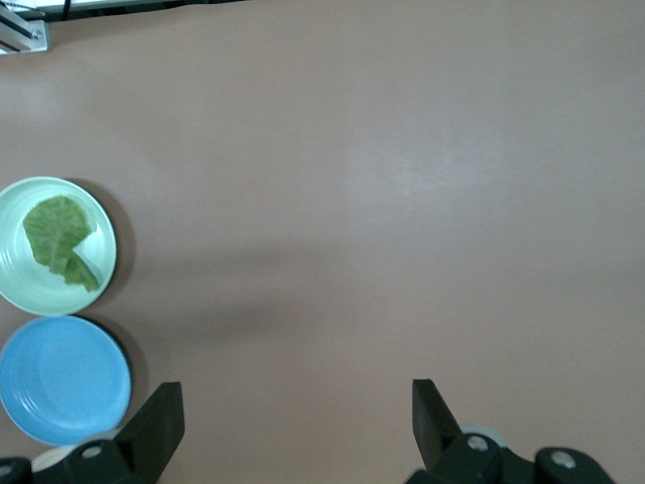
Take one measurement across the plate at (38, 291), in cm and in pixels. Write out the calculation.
Physical size ≈ 19.6 cm
Edge pixels: (58, 178), (58, 315)
Size in pixels = 315 - 178 = 137 px
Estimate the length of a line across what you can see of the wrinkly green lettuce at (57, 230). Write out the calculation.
Physical size ≈ 12.8 cm
Edge pixels: (47, 200), (76, 284)
Size in pixels = √((76 - 47)² + (284 - 200)²) = 89 px
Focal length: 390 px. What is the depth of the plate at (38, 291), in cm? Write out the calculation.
Depth = focal length × physical size / size in pixels = 390 × 19.6 / 137 = 55.8 cm
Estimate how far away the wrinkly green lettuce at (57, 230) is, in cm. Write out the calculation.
Depth = focal length × physical size / size in pixels = 390 × 12.8 / 89 = 56.1 cm
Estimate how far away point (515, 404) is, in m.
0.56
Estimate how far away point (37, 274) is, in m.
0.57
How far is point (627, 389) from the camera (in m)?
0.56
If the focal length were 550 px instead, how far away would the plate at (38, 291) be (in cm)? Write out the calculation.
Depth = focal length × physical size / size in pixels = 550 × 19.6 / 137 = 78.7 cm
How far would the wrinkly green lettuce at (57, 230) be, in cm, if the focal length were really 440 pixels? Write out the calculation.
Depth = focal length × physical size / size in pixels = 440 × 12.8 / 89 = 63.3 cm
